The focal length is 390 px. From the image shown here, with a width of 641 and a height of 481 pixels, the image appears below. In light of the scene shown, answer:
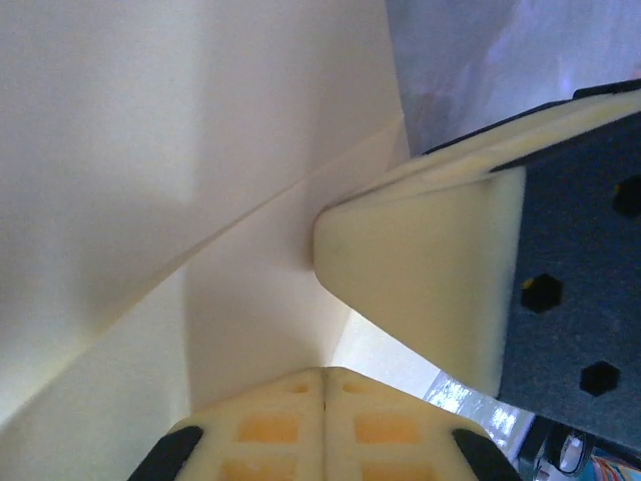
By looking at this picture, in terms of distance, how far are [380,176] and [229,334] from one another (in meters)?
0.049

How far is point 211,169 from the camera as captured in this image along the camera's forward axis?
63 millimetres

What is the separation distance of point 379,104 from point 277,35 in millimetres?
30

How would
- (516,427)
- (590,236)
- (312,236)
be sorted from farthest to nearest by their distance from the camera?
(516,427)
(312,236)
(590,236)

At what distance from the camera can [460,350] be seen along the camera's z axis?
6.1 centimetres

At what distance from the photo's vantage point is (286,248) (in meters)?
0.078

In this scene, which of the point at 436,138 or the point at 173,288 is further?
the point at 436,138

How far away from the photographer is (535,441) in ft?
0.914

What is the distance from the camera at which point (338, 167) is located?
0.084 m

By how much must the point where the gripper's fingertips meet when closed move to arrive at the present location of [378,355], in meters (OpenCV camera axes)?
(0.015, 0.003, 0.017)

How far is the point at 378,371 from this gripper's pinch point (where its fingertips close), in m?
0.026

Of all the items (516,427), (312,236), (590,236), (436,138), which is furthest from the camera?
(516,427)

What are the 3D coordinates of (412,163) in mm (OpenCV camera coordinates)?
(22, -18, 94)

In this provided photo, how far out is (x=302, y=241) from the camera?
0.081m

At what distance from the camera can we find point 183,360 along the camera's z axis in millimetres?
68

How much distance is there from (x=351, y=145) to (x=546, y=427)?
297 millimetres

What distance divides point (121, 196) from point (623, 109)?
79mm

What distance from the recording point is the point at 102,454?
0.061 m

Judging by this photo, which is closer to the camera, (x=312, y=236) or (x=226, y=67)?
(x=226, y=67)

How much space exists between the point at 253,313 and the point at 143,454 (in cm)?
3.0

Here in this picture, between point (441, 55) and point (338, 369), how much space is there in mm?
82

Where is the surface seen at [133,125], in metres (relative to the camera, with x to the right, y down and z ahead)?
(-0.026, -0.016, 0.054)

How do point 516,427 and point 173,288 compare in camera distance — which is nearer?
point 173,288

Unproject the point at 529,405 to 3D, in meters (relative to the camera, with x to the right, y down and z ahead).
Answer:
(0.032, 0.026, 0.060)

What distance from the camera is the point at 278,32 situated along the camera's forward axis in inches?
2.61

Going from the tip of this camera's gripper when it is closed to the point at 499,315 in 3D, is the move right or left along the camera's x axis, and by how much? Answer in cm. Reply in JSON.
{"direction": "right", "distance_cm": 2.5}

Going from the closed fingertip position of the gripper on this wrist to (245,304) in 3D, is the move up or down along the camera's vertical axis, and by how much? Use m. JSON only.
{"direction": "up", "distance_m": 0.018}
